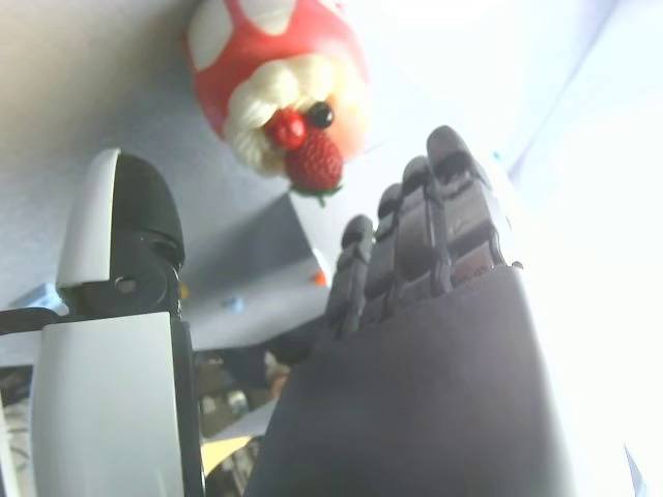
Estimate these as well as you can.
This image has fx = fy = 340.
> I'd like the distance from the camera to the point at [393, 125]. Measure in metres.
approximately 0.238 metres
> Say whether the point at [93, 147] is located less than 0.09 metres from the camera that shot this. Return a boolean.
false
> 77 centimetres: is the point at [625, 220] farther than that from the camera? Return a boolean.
false
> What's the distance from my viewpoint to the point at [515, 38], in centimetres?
approximately 21.0 centimetres
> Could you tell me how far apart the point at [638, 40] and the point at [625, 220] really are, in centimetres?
approximately 15.9 centimetres
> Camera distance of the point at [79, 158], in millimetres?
approximately 154 millimetres
